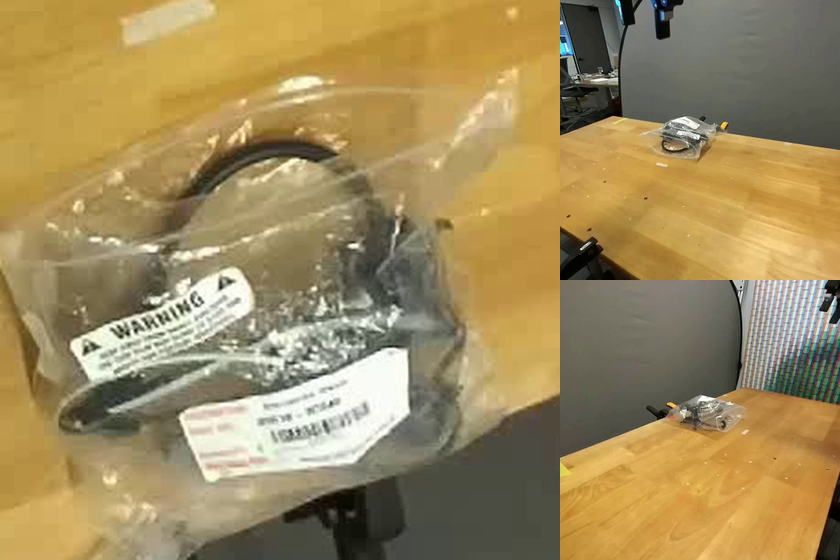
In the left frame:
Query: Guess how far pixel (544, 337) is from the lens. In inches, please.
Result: approx. 30.1 in
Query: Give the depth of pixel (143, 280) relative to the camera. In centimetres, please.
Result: approx. 59.7 cm
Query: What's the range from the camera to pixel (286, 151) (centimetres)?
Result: approx. 59.9 cm
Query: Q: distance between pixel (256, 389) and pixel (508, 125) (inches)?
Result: approx. 6.8 in
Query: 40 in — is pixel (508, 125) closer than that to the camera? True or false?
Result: true
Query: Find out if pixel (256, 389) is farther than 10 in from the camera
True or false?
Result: true
